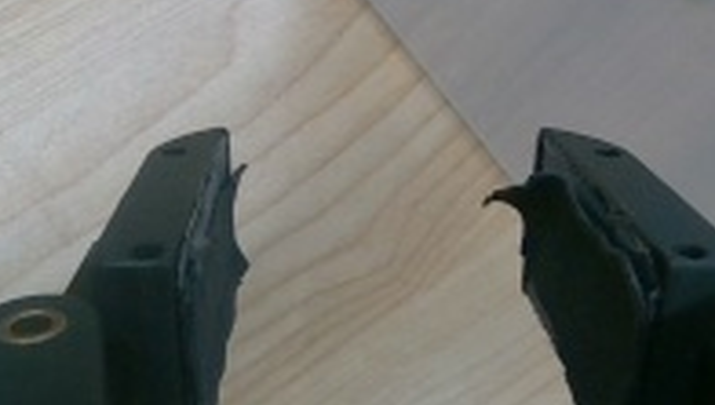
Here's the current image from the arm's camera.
- What is the distance between the camera and the spot at (297, 34) in centimeters? Format: JSON
- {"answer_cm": 19.9}
- What is the distance between the camera and the spot at (395, 9) in centimeters? Format: JSON
- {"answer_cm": 19.5}
- What is the distance between the camera and the spot at (71, 12) in centimeters? Format: JSON
- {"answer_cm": 18.9}
- What is the distance between the camera and the spot at (195, 85) in centimeters? Format: JSON
- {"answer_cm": 19.0}
- What is the distance between the camera and the spot at (16, 213) in centimeters? Format: JSON
- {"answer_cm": 17.3}
- What is the distance between the camera and the spot at (669, 209) in centimeters? Format: JSON
- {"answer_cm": 8.8}
- In three-dimensional space, how far apart are the spot at (195, 85) and the spot at (249, 352) in centimeters? Format: JSON
- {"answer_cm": 6.5}
